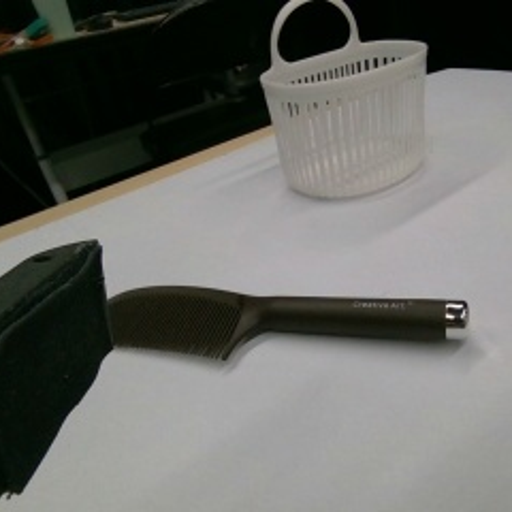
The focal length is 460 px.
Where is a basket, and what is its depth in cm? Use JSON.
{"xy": [342, 94], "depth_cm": 31.7}
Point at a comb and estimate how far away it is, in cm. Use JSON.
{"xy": [193, 321], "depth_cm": 25.5}
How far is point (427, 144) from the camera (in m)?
0.45
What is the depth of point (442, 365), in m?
0.21
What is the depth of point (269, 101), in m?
0.35
